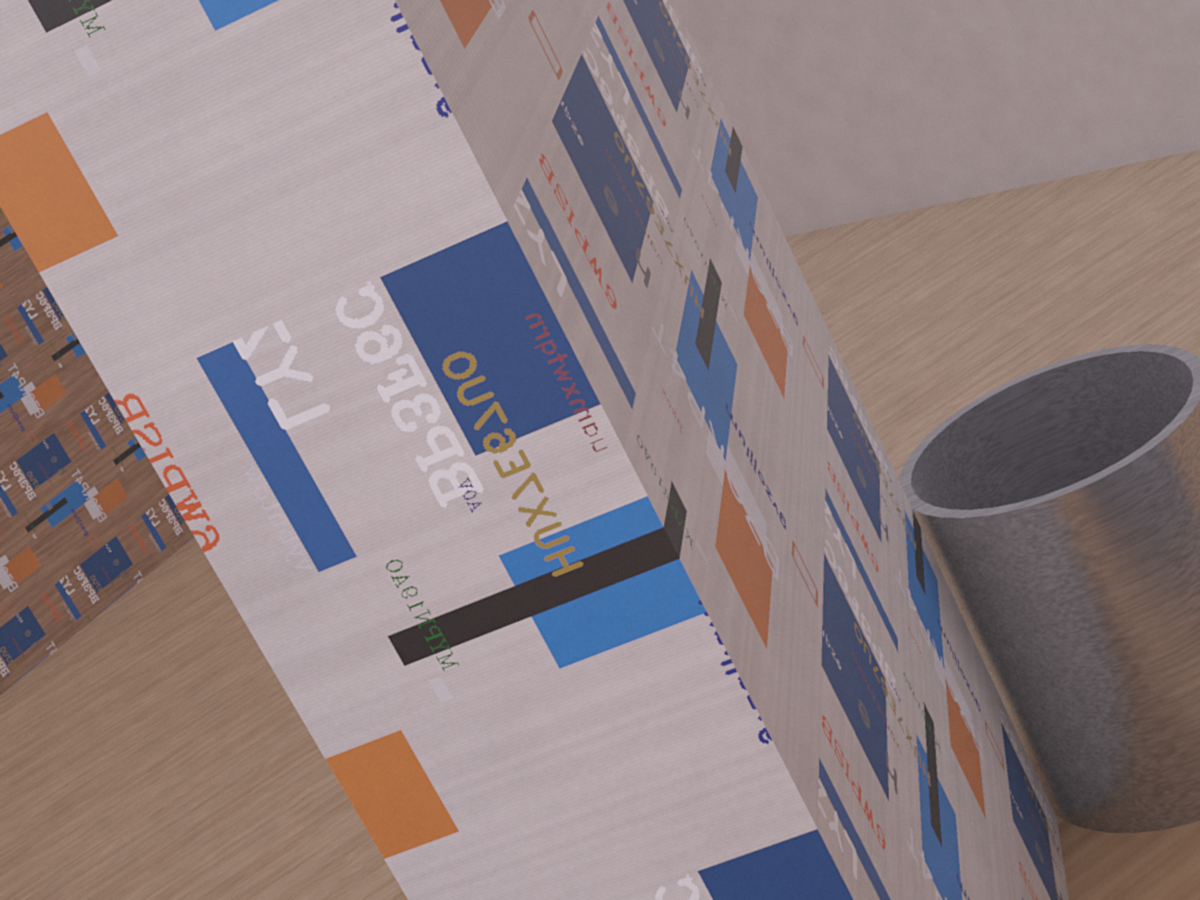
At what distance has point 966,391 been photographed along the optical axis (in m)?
3.049

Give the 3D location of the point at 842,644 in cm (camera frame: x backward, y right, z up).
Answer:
(-36.7, 3.8, -3.1)

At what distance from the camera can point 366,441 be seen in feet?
0.948

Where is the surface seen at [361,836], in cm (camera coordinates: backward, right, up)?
(-269.0, -27.7, -44.8)

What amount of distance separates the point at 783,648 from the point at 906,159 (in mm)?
3547

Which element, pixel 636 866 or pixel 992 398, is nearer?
pixel 636 866

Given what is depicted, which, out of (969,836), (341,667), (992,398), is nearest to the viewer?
(341,667)

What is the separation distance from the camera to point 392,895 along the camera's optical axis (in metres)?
2.524

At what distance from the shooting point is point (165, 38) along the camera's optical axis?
27.1 centimetres

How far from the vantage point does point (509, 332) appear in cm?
28.1

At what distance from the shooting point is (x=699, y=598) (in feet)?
0.962

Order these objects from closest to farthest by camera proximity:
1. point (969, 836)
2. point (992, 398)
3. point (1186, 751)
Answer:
point (969, 836) < point (1186, 751) < point (992, 398)

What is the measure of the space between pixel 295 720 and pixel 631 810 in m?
2.840

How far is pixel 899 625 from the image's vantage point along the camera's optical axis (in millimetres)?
422

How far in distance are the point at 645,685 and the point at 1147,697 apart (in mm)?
214

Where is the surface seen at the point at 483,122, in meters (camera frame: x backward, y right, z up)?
(-0.283, -0.014, 0.040)

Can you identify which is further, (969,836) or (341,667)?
(969,836)

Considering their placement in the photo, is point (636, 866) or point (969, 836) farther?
point (969, 836)

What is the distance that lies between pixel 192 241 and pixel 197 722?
305.0cm

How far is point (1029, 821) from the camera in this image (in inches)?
18.80

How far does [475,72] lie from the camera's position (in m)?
0.288

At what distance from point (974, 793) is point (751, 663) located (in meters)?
0.137
